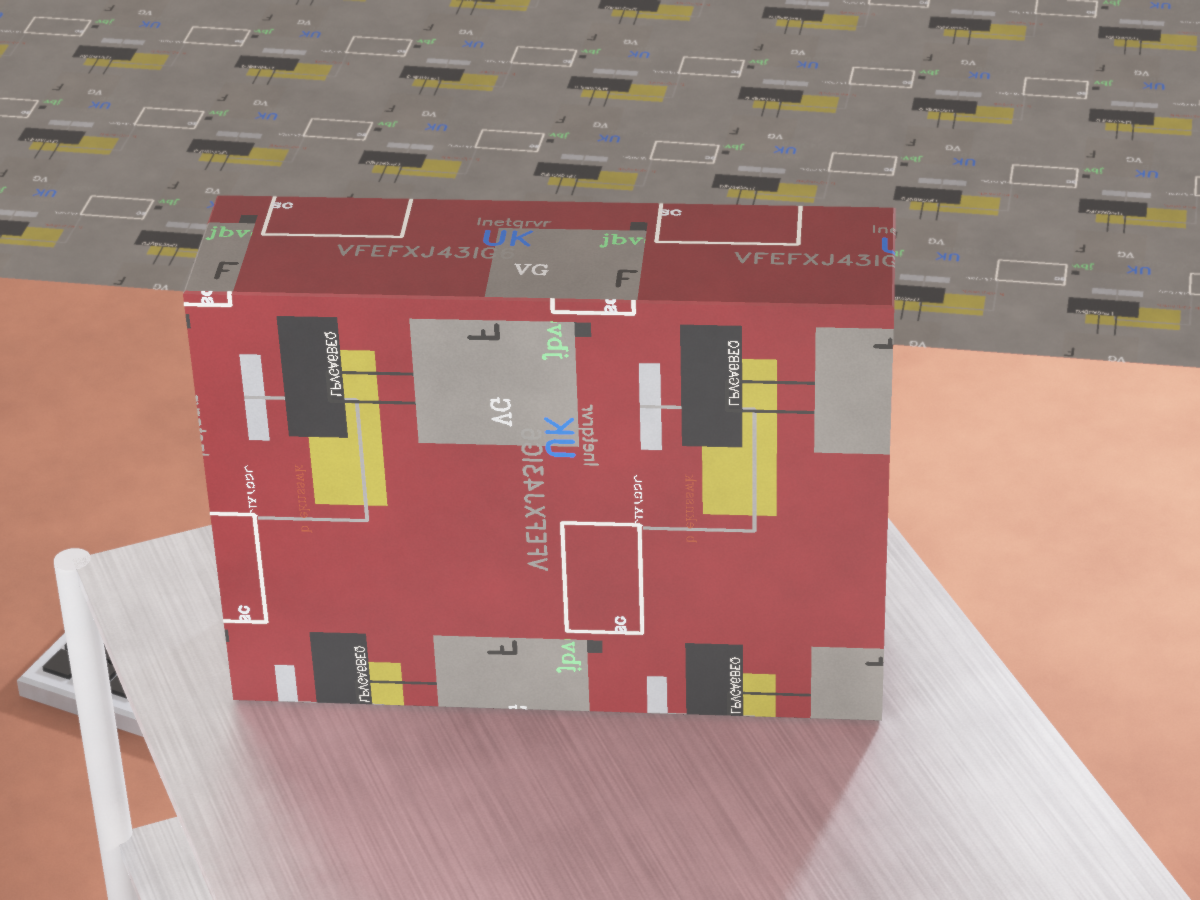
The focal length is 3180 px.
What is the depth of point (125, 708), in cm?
156.5
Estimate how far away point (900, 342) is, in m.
3.244
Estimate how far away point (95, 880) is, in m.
1.485
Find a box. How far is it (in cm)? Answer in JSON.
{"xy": [548, 452], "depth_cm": 106.4}
